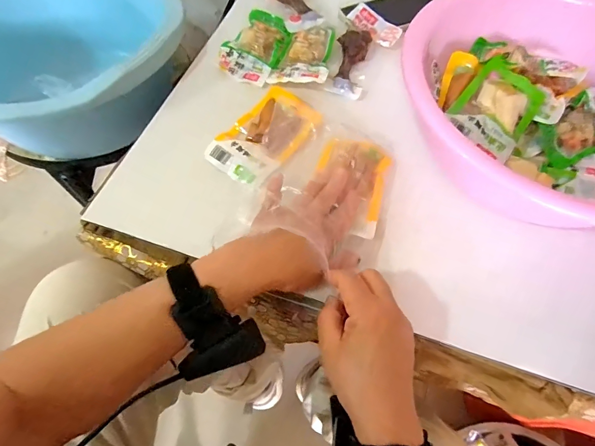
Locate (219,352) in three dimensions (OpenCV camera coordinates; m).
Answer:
(-0.065, 0.109, 0.300)

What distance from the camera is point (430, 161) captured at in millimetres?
438

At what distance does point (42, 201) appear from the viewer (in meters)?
0.940

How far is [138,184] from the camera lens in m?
0.407

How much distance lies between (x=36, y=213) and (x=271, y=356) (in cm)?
76.2

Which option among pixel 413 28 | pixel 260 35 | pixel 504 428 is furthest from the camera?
pixel 504 428

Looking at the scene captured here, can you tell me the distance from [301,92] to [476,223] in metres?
0.270

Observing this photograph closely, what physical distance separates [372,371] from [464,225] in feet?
0.724

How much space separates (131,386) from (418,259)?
288mm

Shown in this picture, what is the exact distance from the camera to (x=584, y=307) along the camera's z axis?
35.3 cm

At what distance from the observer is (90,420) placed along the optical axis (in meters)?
0.261

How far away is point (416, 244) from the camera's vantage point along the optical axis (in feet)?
1.259

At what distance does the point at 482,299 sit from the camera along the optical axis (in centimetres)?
36.0

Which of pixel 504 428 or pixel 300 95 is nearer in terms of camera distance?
pixel 300 95

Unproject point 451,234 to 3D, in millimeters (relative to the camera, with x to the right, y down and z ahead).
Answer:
(170, 13, 395)

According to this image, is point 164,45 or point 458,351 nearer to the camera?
point 458,351

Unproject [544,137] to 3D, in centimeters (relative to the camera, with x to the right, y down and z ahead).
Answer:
(29.2, -10.1, 42.2)

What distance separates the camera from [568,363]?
1.082ft

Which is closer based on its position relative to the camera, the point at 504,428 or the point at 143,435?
the point at 143,435

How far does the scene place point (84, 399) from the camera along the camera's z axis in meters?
0.248

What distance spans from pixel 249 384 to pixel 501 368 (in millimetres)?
409

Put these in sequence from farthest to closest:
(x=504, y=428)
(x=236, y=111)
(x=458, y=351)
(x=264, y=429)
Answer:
(x=264, y=429) → (x=504, y=428) → (x=236, y=111) → (x=458, y=351)

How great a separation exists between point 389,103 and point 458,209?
17.4 centimetres
